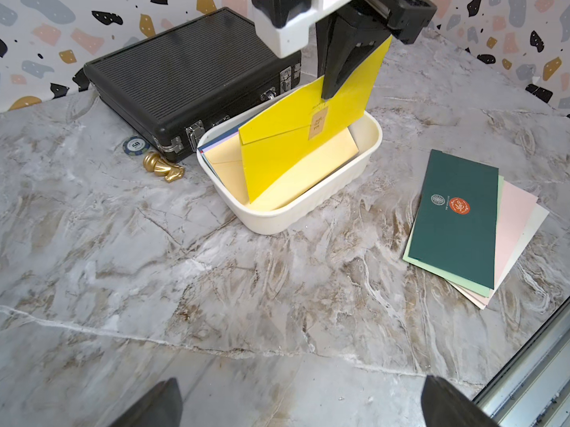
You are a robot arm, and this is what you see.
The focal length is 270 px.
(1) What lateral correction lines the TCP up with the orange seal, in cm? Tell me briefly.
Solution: Around 23.7 centimetres right.
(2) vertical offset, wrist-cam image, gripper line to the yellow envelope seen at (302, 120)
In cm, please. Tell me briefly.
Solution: A correction of 6.7 centimetres up.
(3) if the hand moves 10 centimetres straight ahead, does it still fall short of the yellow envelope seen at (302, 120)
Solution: Yes
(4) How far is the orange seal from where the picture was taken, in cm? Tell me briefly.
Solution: The depth is 40.3 centimetres.
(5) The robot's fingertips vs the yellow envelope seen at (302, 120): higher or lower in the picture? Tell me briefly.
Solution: The robot's fingertips are lower in the picture.
